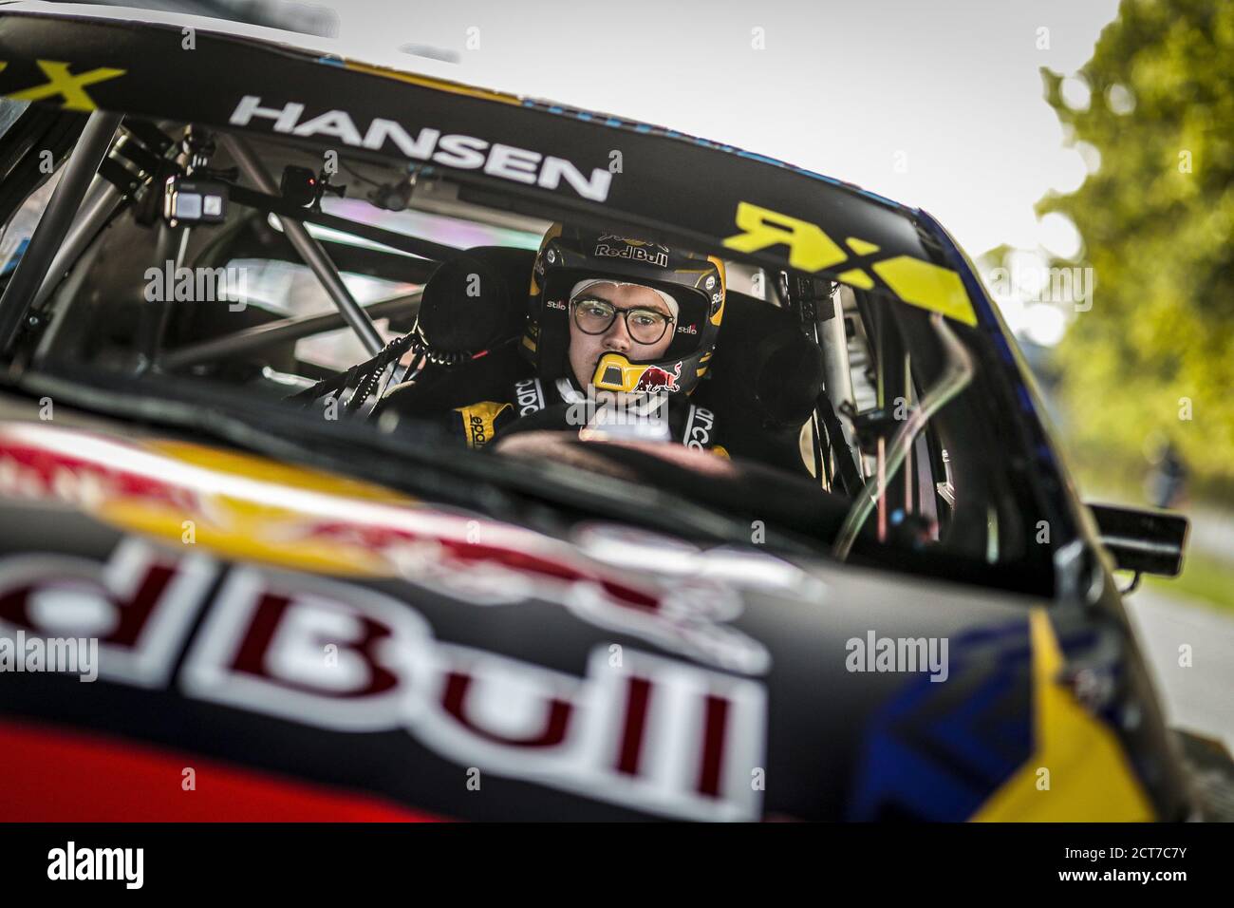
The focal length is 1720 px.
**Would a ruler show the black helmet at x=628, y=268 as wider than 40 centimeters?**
no

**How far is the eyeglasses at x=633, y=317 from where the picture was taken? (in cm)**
I'd estimate 241.8 centimeters.

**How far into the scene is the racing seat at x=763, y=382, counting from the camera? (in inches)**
92.3 inches, roughly.

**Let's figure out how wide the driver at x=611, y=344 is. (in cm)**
About 43.5 centimeters, judging by the image.

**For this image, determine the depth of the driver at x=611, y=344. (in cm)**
241.1 centimeters, roughly.

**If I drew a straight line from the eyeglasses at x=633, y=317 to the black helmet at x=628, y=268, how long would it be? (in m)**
I'd say 0.073 meters.

